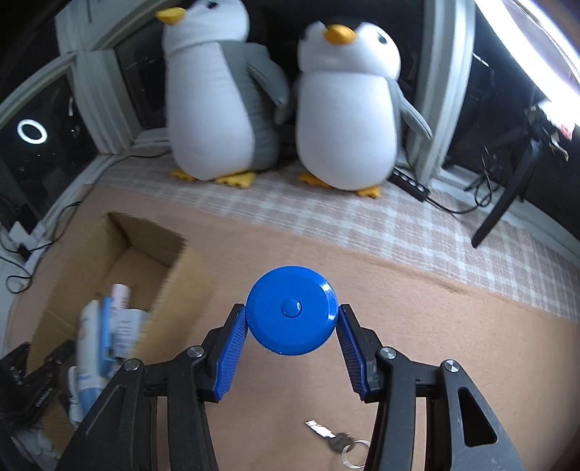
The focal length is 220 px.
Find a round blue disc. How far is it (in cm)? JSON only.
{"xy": [290, 306], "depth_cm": 10.8}
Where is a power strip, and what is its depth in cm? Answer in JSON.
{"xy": [397, 177], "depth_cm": 27.0}
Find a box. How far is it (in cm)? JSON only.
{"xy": [129, 250], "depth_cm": 23.4}
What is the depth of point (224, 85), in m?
0.192
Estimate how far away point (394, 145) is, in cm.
20.7
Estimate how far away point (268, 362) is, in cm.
16.5
